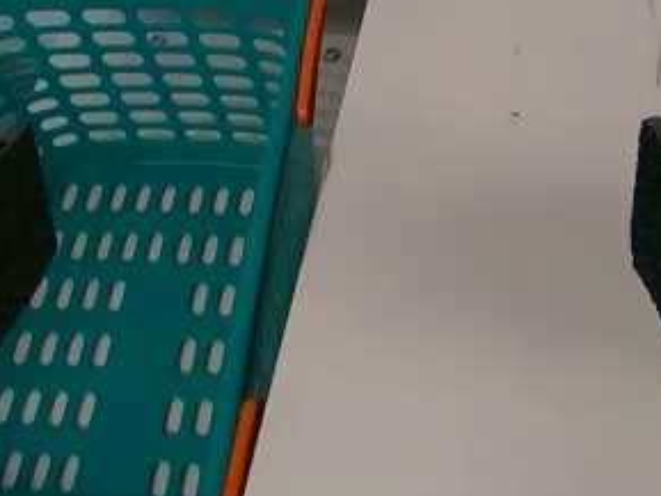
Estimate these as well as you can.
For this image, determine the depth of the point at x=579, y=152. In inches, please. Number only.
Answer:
14.4
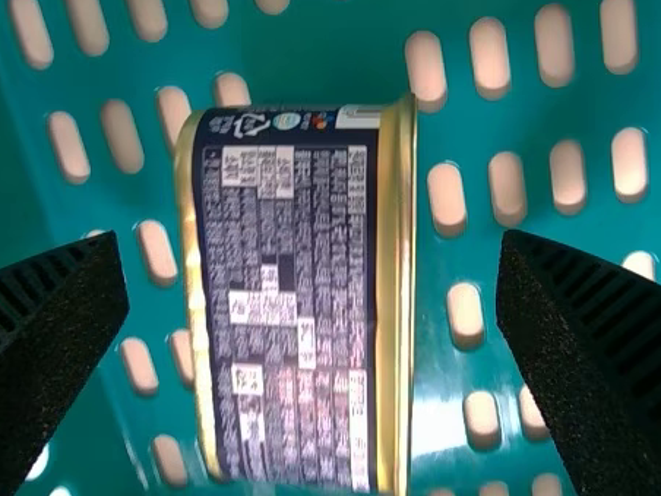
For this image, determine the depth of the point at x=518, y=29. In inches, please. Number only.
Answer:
5.8
